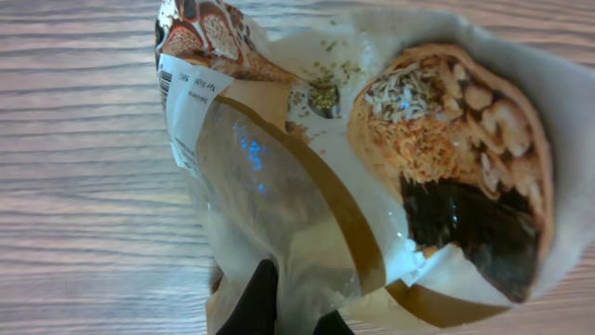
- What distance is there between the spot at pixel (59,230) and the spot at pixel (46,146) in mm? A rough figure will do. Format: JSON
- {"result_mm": 51}
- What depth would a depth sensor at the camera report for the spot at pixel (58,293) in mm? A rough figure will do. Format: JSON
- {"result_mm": 188}
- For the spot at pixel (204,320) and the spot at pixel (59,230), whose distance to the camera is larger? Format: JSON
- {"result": "spot at pixel (204,320)"}
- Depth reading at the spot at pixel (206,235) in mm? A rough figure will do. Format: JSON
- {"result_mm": 195}
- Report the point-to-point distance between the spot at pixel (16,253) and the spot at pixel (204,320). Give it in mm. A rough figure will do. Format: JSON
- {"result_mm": 121}
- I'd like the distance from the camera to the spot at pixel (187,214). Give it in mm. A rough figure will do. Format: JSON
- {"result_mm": 189}
